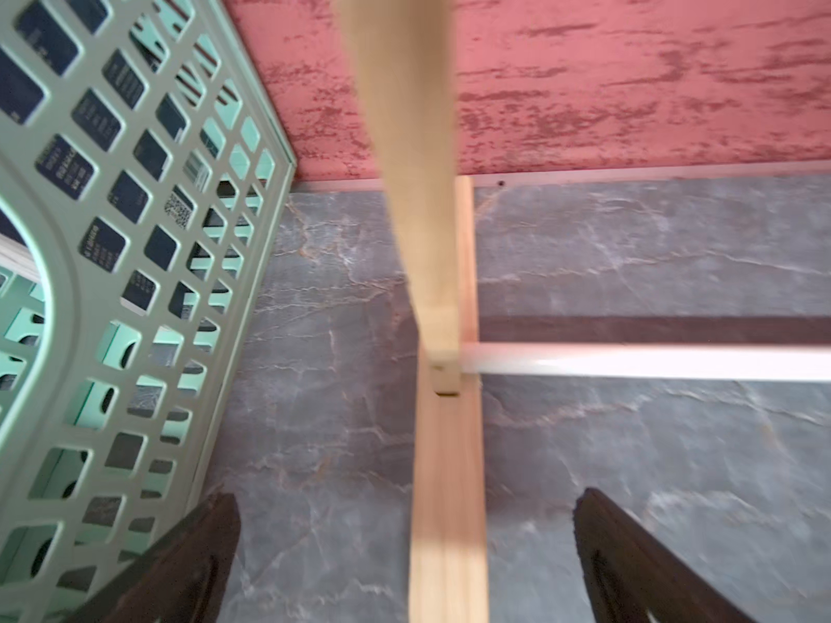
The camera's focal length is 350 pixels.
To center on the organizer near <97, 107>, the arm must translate left.
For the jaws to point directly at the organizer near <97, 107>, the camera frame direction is up.
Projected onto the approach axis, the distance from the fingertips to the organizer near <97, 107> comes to 0.075 meters.
